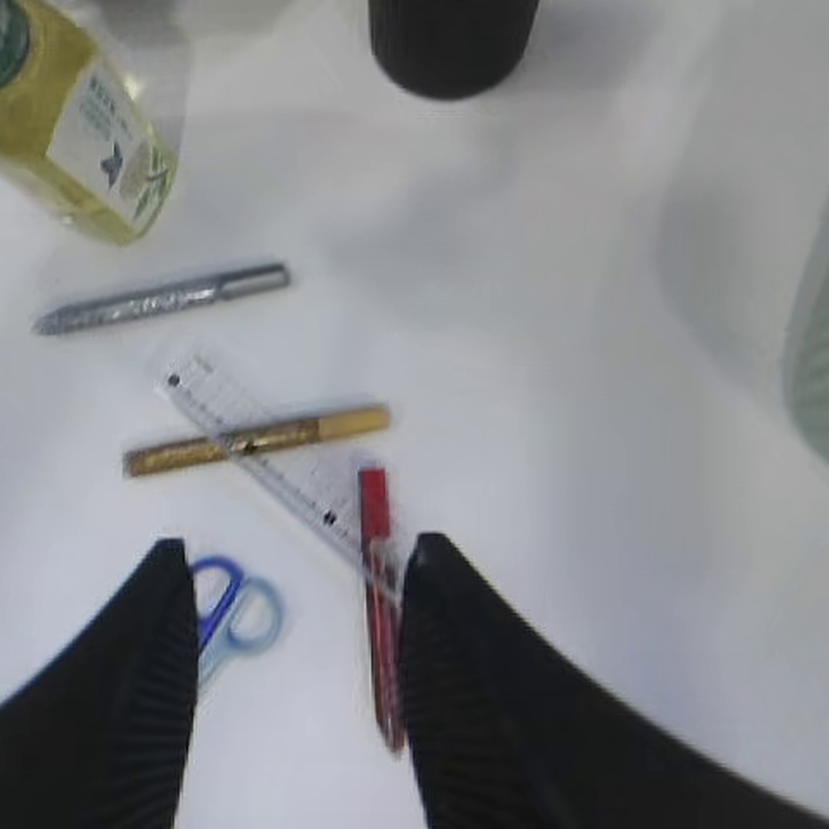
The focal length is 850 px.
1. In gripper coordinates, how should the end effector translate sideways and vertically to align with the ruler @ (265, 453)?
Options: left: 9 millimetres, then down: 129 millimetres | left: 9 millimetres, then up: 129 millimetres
left: 9 millimetres, then down: 129 millimetres
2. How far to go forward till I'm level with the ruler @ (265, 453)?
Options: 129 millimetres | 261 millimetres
261 millimetres
